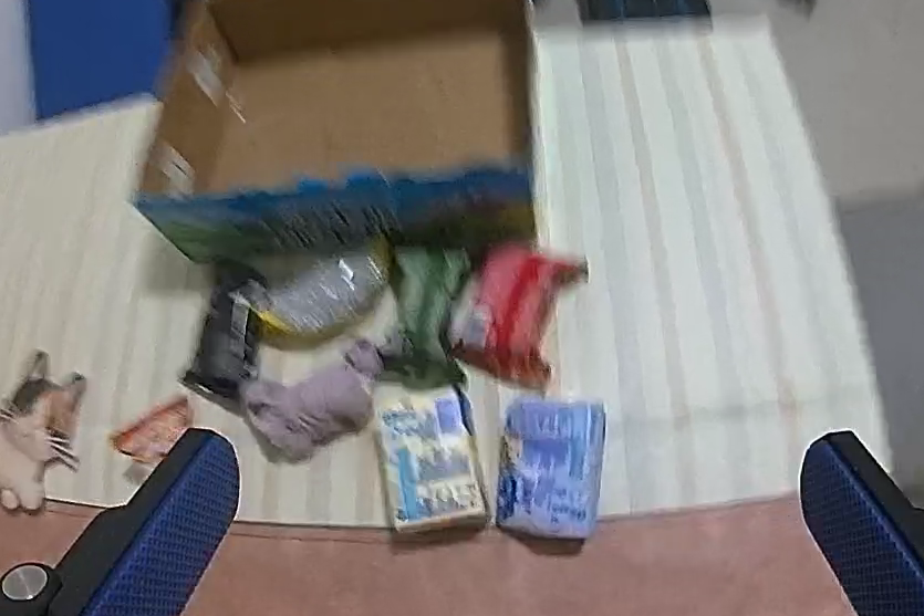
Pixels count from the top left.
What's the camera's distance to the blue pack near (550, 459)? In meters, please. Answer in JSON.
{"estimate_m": 0.494}
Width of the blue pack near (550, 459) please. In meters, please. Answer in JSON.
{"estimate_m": 0.076}
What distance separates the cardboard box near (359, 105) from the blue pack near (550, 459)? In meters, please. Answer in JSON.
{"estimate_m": 0.414}
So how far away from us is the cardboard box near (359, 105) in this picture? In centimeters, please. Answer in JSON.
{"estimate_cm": 69.8}
